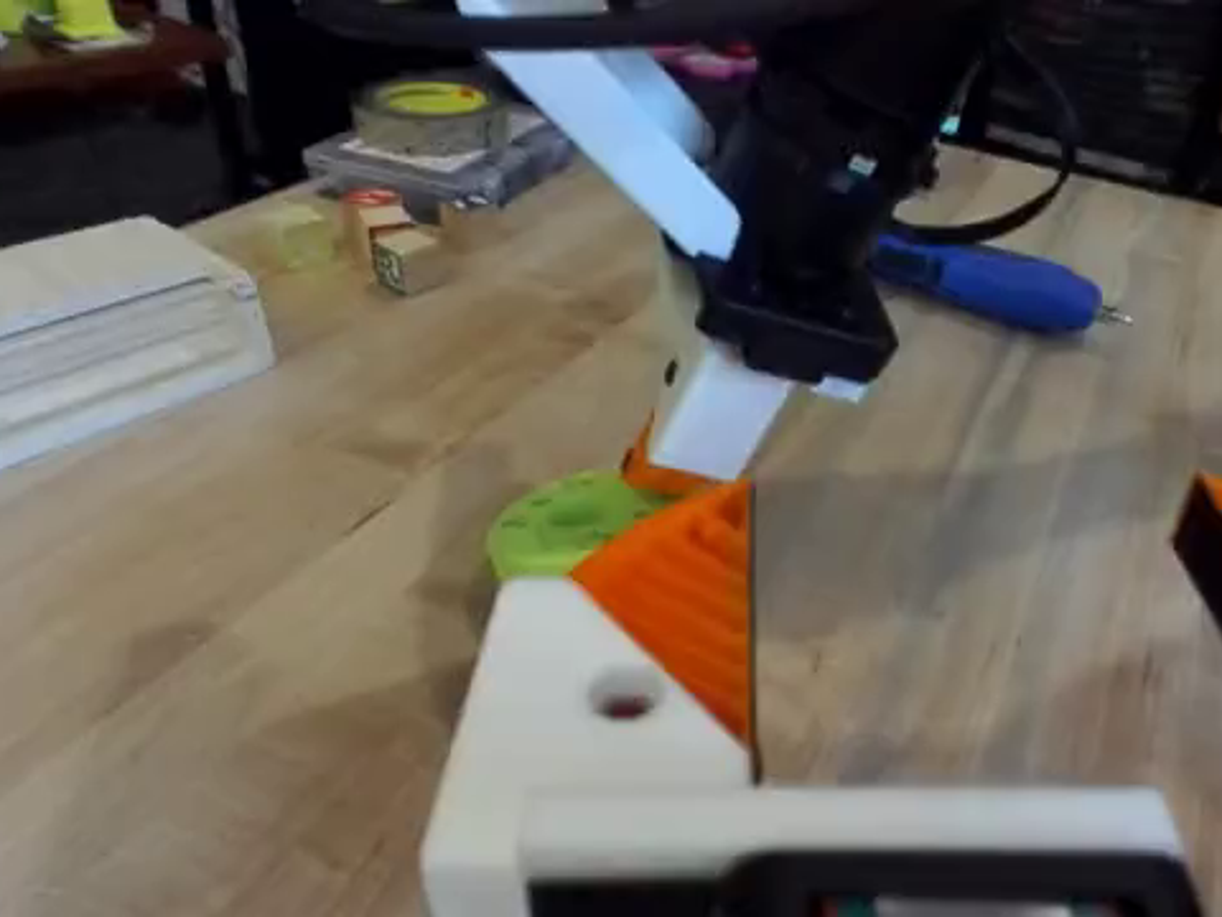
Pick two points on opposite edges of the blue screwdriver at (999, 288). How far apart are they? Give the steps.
True size ≈ 4.5 cm
Edge pixels: (992, 319), (1008, 252)
Size in pixels = √((1008 − 992)² + (319 − 252)²) = 69 px
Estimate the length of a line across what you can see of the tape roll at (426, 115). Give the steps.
True size ≈ 10.8 cm
Edge pixels: (355, 115), (505, 115)
Size in pixels = 505 − 355 = 150 px
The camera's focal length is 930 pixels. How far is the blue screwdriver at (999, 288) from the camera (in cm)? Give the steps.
Distance = focal length × true size ÷ size in pixels = 930 × 4.5 ÷ 69 = 60.7 cm
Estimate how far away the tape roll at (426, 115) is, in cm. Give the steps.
Distance = focal length × true size ÷ size in pixels = 930 × 10.8 ÷ 150 = 67.0 cm
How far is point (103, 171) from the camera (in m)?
2.716
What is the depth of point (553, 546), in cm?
37.6
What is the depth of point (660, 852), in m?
0.103
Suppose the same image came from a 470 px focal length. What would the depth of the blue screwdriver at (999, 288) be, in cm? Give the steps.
Distance = focal length × true size ÷ size in pixels = 470 × 4.5 ÷ 69 = 30.7 cm
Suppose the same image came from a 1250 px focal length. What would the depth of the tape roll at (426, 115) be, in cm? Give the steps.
Distance = focal length × true size ÷ size in pixels = 1250 × 10.8 ÷ 150 = 90.0 cm
